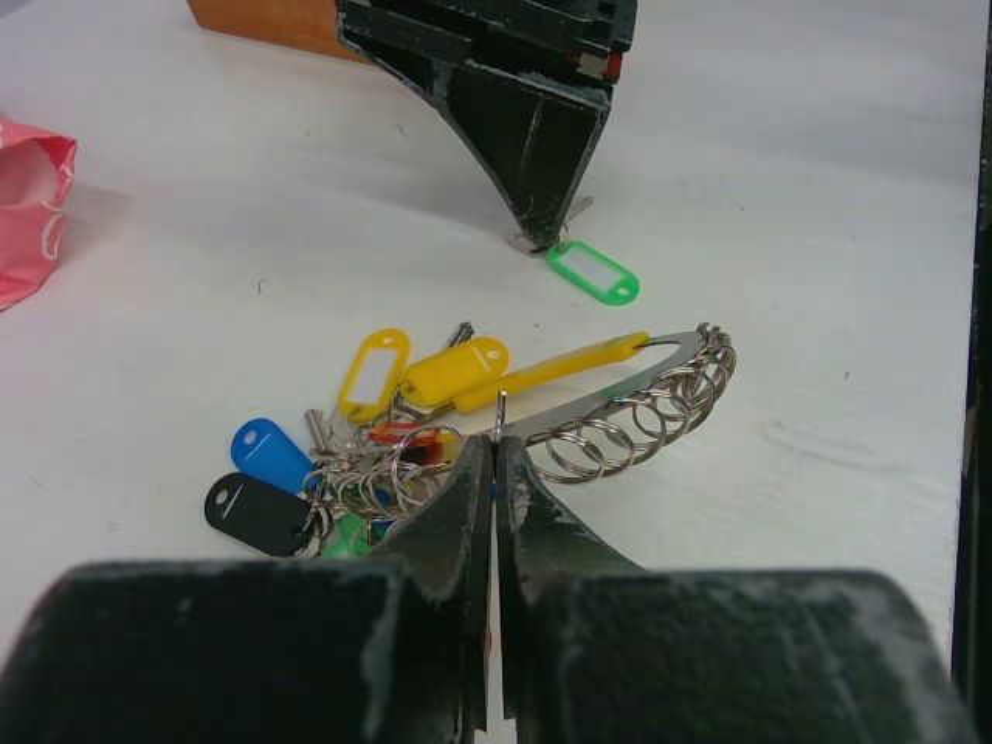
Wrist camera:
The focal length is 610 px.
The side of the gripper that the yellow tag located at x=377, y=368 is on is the left.
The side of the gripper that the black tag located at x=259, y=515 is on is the left.
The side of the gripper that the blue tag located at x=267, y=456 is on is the left.
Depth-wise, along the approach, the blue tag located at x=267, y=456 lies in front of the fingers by 4.3 cm.
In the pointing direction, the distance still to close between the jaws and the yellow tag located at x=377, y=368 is 8.7 cm.
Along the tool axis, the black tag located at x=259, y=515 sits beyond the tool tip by 1.9 cm.
